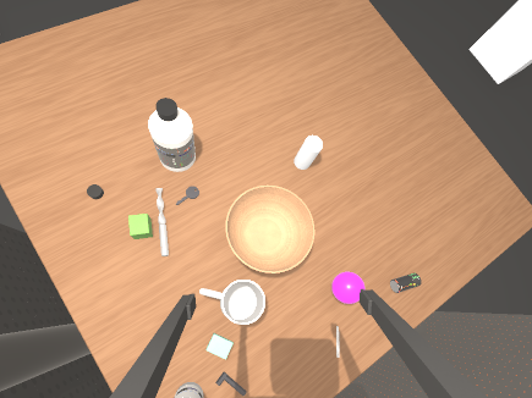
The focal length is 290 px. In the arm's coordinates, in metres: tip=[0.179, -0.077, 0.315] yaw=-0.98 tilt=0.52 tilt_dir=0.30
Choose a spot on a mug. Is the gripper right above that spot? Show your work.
Mug: at (240, 300)
Going straight down, the gripper lands at: (234, 300)
Error right in the picture ≈ 0.010 m
Error up in the picture ≈ 0.001 m
Picture right, in the arm's axes = (cos(yaw), sin(yaw)) = (cos(-0.98), sin(-0.98)) = (0.557, -0.830)
Picture up, in the arm's axes = (-sin(yaw), cos(yaw)) = (0.830, 0.557)
Move = error right · picture right + error up · picture up = 0.010 · (0.557, -0.830) + 0.001 · (0.830, 0.557) = (0.006, -0.008) m
New position = tip + move = (0.179, -0.077) + (0.006, -0.008) = (0.185, -0.085) m
Distance to move = √(0.006² + (-0.008)²) = 0.010 m
Lined up (within 0.02 m)? 0.010 < 0.02, so yes
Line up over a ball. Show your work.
Ball: at (347, 287)
Going straight down, the gripper lands at: (234, 300)
Error right in the picture ≈ 0.189 m
Error up in the picture ≈ 0.018 m
Picture right, in the arm's axes = (cos(yaw), sin(yaw)) = (cos(-0.98), sin(-0.98)) = (0.557, -0.830)
Picture up, in the arm's axes = (-sin(yaw), cos(yaw)) = (0.830, 0.557)
Move = error right · picture right + error up · picture up = 0.189 · (0.557, -0.830) + 0.018 · (0.830, 0.557) = (0.120, -0.147) m
New position = tip + move = (0.179, -0.077) + (0.120, -0.147) = (0.299, -0.224) m
Distance to move = √(0.120² + (-0.147)²) = 0.190 m
Lined up before moving (within 0.02 m)? 0.190 ≥ 0.02, so no
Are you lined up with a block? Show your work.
Block: at (219, 346)
Going straight down, the gripper lands at: (234, 300)
Error right in the picture ≈ -0.026 m
Error up in the picture ≈ -0.071 m
Picture right, in the arm's axes = (cos(yaw), sin(yaw)) = (cos(-0.98), sin(-0.98)) = (0.557, -0.830)
Picture up, in the arm's axes = (-sin(yaw), cos(yaw)) = (0.830, 0.557)
Move = error right · picture right + error up · picture up = -0.026 · (0.557, -0.830) + (-0.071) · (0.830, 0.557) = (-0.073, -0.018) m
New position = tip + move = (0.179, -0.077) + (-0.073, -0.018) = (0.106, -0.095) m
Distance to move = √((-0.073)² + (-0.018)²) = 0.075 m
Lined up (within 0.02 m)? 0.075 ≥ 0.02, so no
